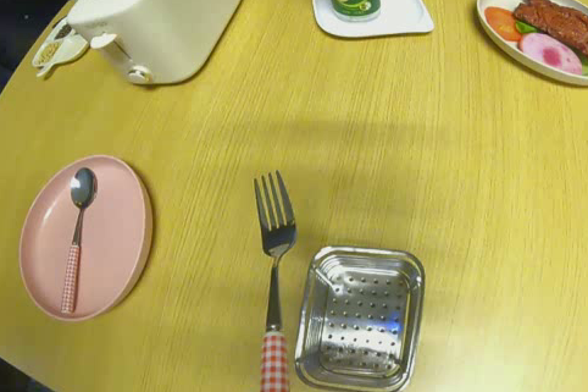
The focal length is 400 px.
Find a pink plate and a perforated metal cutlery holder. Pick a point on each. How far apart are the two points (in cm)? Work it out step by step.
Pink plate: pixel (87, 236), depth ≈ 43.3 cm
Perforated metal cutlery holder: pixel (360, 319), depth ≈ 32.1 cm
Offset in the image plane ≈ 30.5 cm
Depth offset = 43.3 - 32.1 = 11.2 cm
Distance = sqrt(offset in the image plane^2 + depth offset^2) = sqrt(30.5^2 + 11.2^2) = 32.5 cm
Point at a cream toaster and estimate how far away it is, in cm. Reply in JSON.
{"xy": [160, 6], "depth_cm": 33.0}
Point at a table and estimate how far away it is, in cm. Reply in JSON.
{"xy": [526, 202], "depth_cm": 31.2}
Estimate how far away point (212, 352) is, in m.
0.36
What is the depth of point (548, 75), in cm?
32.0
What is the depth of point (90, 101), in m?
0.50
